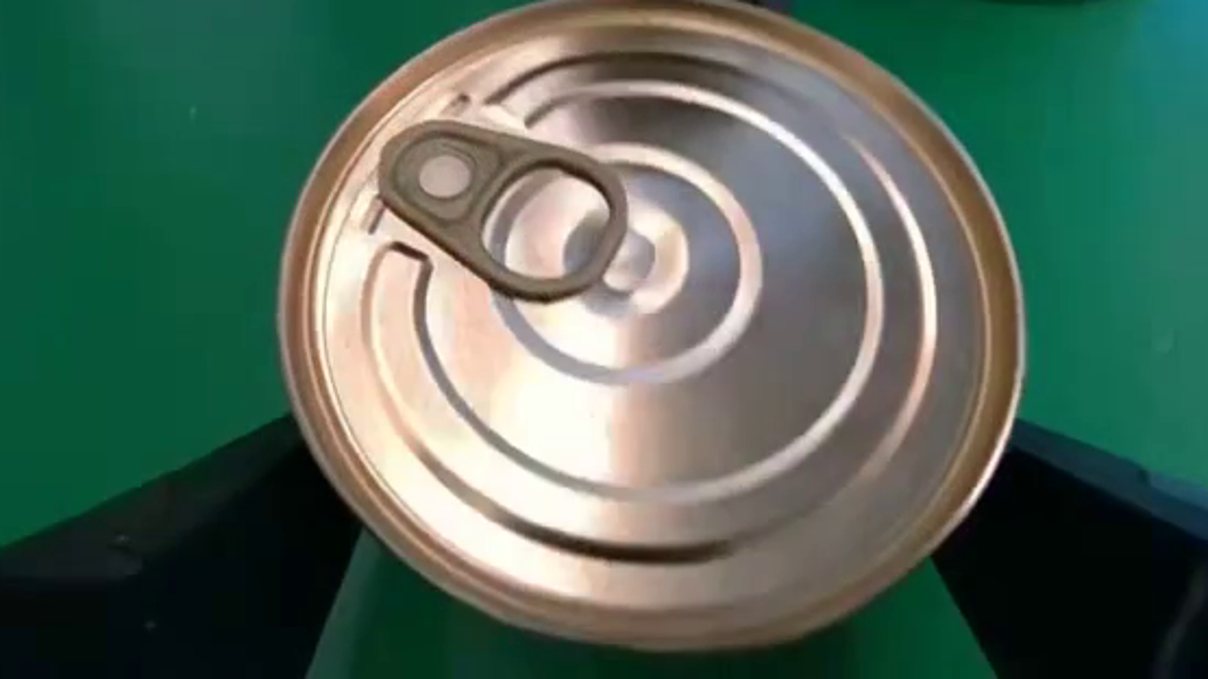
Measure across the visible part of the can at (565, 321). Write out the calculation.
True size ≈ 8.8 cm
Edges: (279, 321), (1024, 321)
Size in the image = 1024 - 279 = 745 px
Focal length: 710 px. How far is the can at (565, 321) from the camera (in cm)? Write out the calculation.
Depth = focal length × true size / size in the image = 710 × 8.8 / 745 = 8.4 cm
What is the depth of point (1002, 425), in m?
0.077
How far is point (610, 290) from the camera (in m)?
0.088
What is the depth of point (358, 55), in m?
0.202
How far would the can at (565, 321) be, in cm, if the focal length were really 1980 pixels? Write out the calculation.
Depth = focal length × true size / size in the image = 1980 × 8.8 / 745 = 23.4 cm
